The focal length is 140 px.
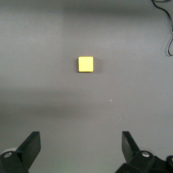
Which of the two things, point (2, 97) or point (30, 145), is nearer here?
point (30, 145)

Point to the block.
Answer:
(85, 64)

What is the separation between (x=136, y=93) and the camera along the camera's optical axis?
54.0 centimetres

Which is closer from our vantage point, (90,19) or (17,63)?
(90,19)

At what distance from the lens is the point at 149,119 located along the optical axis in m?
0.56

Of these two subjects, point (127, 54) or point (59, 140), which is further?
point (59, 140)

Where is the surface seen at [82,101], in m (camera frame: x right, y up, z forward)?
(-0.018, -0.058, 0.553)

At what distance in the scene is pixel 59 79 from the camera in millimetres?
536

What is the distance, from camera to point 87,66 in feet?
1.55

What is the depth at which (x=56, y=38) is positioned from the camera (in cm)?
50.6

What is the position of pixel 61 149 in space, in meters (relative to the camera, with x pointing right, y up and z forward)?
(-0.108, -0.274, 0.601)

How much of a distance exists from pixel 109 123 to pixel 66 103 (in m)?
0.19

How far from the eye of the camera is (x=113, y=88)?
538mm

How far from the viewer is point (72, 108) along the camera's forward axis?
22.05 inches

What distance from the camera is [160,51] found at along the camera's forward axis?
0.51 metres

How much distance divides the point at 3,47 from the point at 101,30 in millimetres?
366

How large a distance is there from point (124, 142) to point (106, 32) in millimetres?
439

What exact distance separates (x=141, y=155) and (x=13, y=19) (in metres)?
0.57
